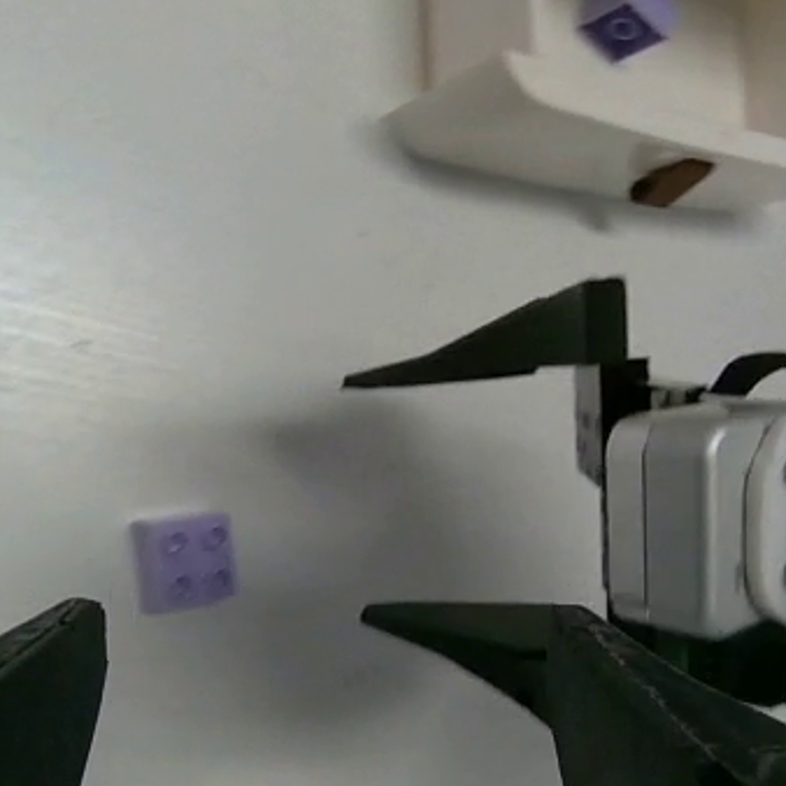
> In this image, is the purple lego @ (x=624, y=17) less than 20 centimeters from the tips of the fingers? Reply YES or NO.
NO
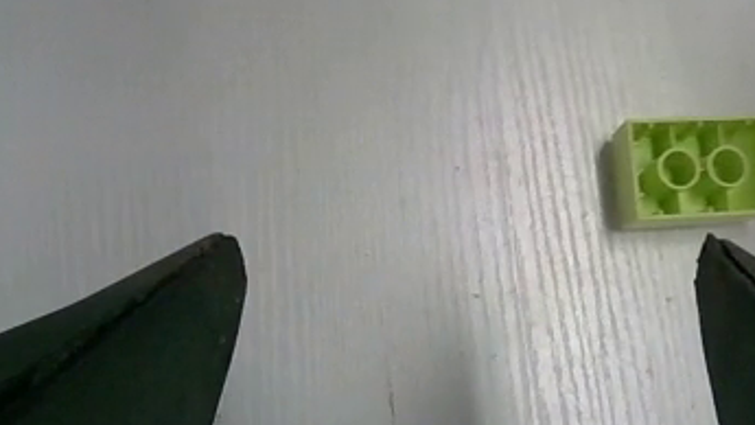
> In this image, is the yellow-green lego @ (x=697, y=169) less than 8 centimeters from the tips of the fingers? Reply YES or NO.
NO
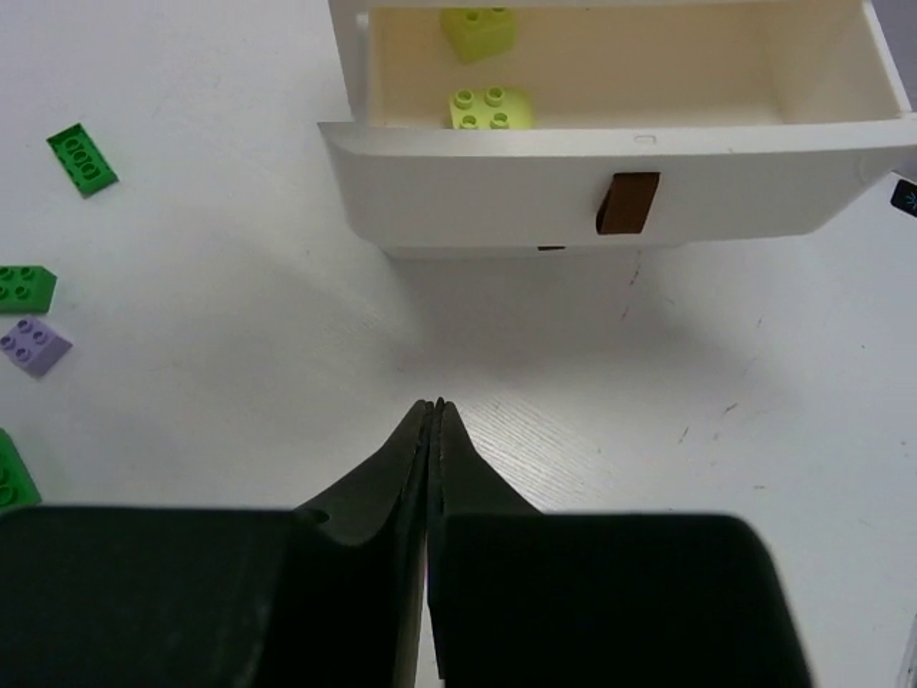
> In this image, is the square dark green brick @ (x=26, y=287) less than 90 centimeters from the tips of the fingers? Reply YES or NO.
YES
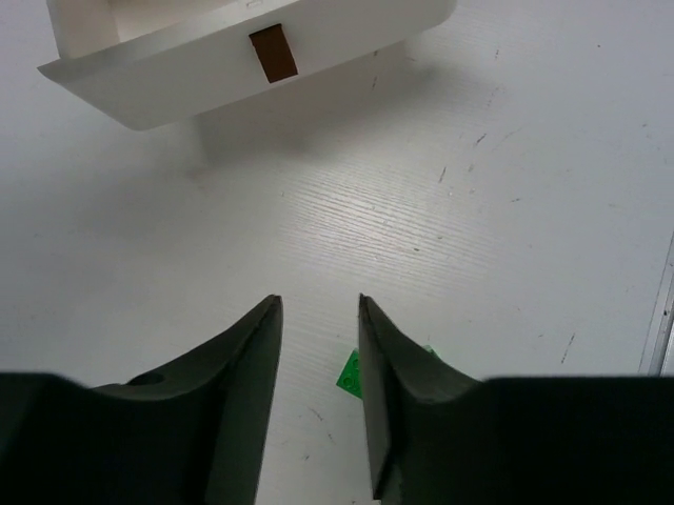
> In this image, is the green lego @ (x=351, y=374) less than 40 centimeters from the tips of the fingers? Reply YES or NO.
YES
